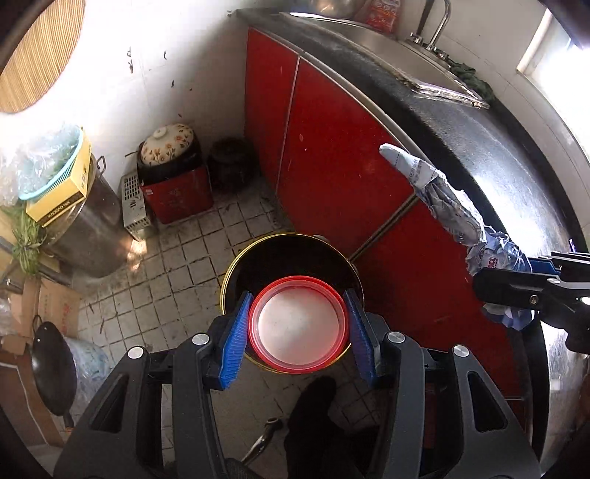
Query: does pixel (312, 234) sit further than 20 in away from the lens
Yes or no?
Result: yes
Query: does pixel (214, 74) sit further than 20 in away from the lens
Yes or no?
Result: yes
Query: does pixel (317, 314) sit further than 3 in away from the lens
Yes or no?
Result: yes
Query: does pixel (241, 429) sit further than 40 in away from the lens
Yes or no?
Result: no
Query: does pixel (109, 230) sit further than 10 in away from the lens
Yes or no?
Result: yes
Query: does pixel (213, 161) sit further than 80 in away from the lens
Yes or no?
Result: no
